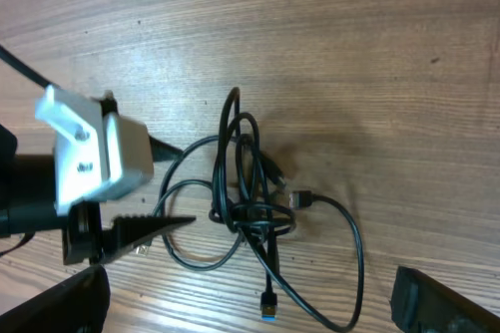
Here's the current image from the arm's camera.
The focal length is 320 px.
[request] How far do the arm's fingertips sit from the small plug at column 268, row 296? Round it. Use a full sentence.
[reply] Distance from the claw tips to the small plug at column 268, row 296 is estimated at 8 in.
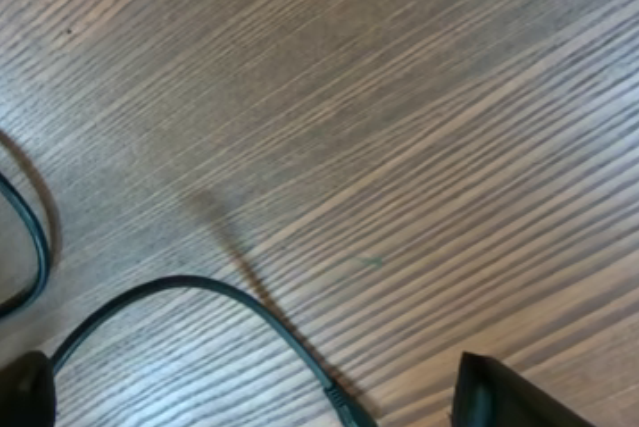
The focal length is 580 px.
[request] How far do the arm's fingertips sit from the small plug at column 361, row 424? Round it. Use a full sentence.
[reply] Distance from the claw tips to the small plug at column 361, row 424 is estimated at 10 in.
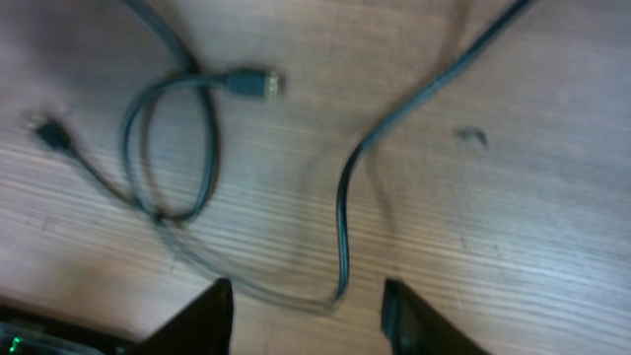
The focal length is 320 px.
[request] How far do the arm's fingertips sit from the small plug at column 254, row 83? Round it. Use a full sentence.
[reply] Distance from the claw tips to the small plug at column 254, row 83 is estimated at 5 in.
